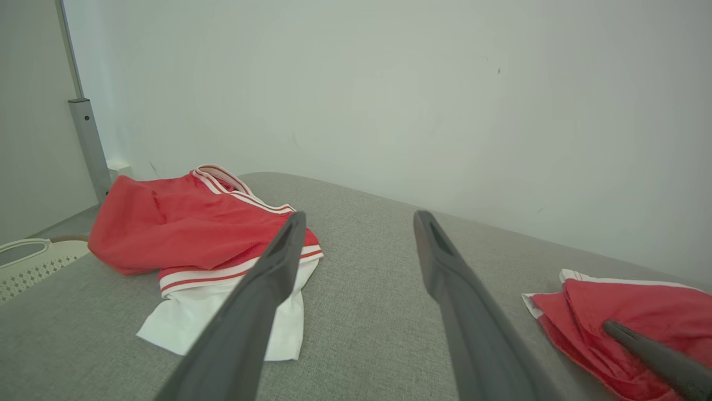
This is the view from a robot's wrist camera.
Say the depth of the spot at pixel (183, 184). It's roughly 14.2 inches from the lens.
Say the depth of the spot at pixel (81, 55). It's roughly 25.2 inches from the lens.
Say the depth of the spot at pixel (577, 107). It's roughly 19.3 inches from the lens.
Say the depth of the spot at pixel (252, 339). It's roughly 2.6 inches from the lens.
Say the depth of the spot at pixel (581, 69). It's roughly 18.4 inches from the lens.
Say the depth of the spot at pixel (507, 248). It's roughly 15.3 inches from the lens.
